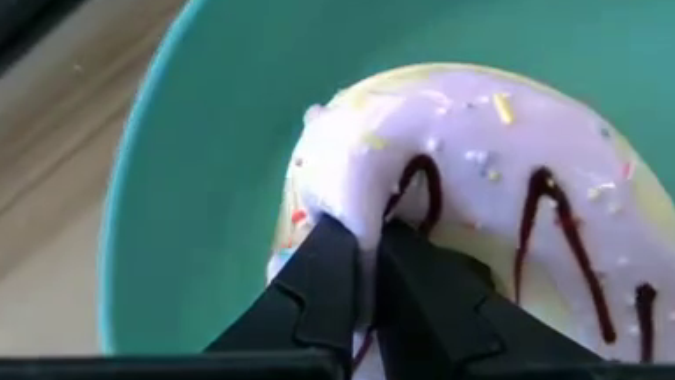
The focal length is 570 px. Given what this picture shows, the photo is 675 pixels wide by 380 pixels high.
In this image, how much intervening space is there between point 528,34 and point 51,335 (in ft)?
0.407

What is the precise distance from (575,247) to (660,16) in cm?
5.6

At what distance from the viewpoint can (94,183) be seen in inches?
4.90

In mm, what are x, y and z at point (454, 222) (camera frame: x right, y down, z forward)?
(20, 5, 98)

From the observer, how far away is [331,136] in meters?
0.098

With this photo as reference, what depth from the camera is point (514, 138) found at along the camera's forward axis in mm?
95

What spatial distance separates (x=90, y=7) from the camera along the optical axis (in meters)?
0.119

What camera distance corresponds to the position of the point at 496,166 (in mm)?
95

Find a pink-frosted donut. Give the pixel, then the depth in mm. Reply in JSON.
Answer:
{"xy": [496, 213], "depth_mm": 97}

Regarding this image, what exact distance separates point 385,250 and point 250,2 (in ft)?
0.160

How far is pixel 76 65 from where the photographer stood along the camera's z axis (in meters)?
0.121

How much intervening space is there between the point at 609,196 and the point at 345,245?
0.045 metres

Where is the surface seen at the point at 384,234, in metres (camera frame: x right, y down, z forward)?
(0.008, 0.007, 0.095)

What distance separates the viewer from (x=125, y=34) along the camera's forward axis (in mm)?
120

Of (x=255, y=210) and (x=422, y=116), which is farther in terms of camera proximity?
(x=255, y=210)

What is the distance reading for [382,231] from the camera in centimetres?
9.6

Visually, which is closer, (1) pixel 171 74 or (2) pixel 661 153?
(1) pixel 171 74
